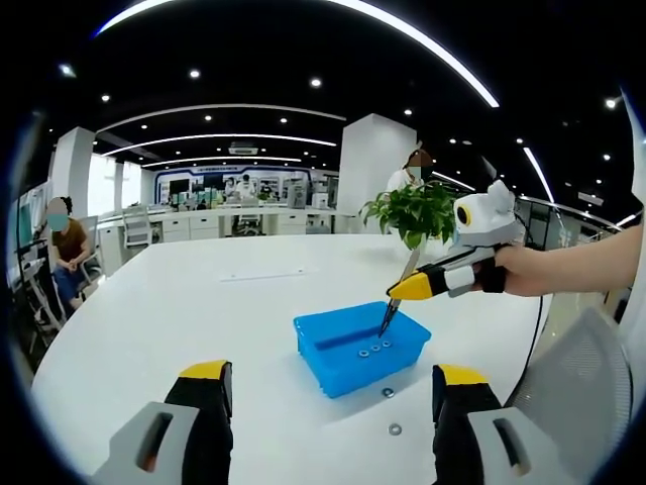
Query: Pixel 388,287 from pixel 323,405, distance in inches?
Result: 16
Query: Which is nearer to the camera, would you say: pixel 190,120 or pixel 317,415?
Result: pixel 317,415
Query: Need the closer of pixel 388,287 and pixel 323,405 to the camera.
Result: pixel 323,405
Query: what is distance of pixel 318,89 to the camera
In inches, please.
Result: 93
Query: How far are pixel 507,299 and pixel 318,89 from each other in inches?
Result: 131
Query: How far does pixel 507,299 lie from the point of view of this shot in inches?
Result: 20
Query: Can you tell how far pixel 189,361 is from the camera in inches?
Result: 9
